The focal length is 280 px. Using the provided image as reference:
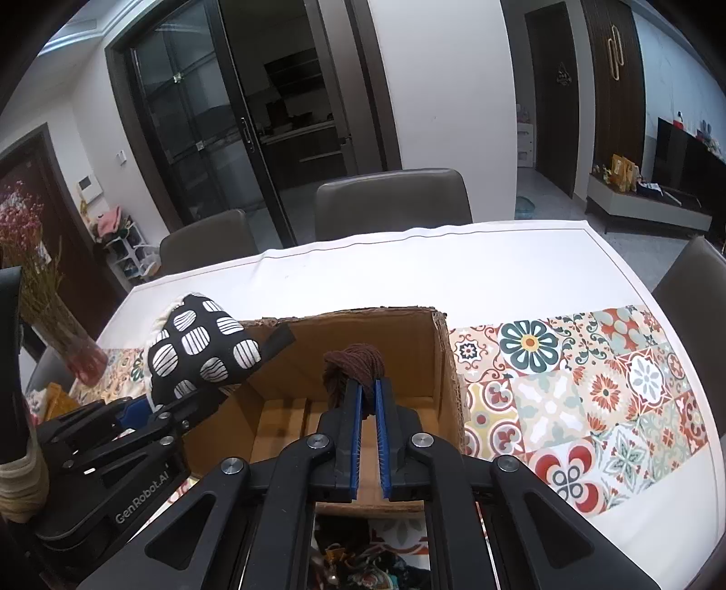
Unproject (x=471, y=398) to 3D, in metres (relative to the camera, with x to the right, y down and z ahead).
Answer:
(0.126, 0.103, 0.310)

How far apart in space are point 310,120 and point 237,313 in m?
3.386

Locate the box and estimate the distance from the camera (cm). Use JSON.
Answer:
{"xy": [448, 376], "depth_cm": 18.1}

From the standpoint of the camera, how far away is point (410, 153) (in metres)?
1.182

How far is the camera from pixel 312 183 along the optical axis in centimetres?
322.7

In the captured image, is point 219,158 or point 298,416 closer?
point 298,416

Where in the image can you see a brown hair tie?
(353,362)

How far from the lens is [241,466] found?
6.1 cm

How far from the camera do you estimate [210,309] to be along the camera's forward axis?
0.540ft

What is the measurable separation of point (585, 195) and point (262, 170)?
2.664 m

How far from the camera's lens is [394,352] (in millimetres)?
259

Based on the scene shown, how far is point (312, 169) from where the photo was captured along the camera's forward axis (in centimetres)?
309.1

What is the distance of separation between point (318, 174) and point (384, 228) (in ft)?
9.813

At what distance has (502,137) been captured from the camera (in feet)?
3.437

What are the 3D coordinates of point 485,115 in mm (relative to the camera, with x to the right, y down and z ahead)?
(552, -925, 982)

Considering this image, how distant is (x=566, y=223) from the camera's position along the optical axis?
0.533 metres

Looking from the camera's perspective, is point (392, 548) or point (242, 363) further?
point (392, 548)

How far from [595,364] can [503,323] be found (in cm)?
15.8

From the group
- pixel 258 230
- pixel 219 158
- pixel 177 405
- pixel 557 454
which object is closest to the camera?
pixel 177 405
